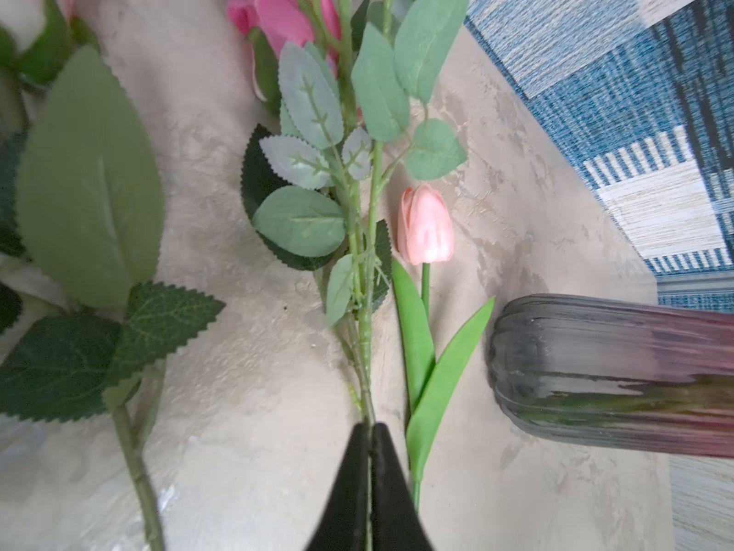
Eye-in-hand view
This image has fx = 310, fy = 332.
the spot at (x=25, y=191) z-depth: 8.1 cm
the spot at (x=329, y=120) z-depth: 12.3 cm
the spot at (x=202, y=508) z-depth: 12.2 cm
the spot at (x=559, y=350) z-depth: 20.3 cm
